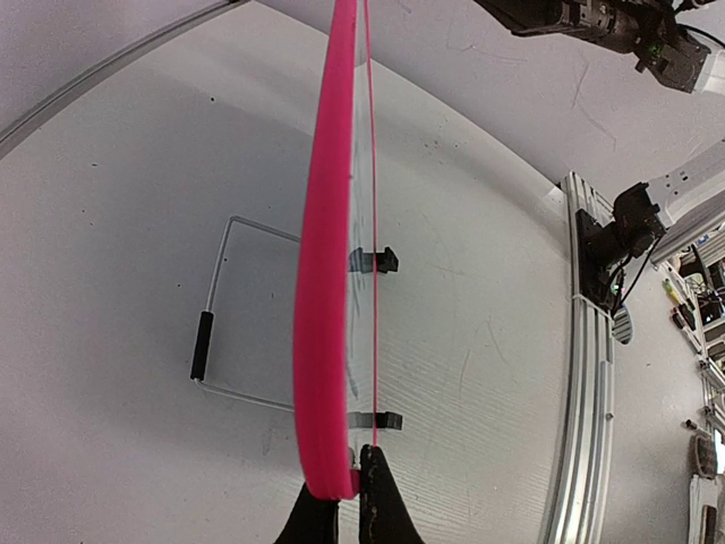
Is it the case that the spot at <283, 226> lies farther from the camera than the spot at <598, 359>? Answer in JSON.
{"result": false}
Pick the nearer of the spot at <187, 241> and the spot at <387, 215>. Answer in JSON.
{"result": "spot at <187, 241>"}
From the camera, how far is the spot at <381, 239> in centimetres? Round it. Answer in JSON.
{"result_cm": 42}
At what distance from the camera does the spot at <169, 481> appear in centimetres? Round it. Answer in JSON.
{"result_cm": 23}
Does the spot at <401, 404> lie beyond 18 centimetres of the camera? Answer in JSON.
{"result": true}
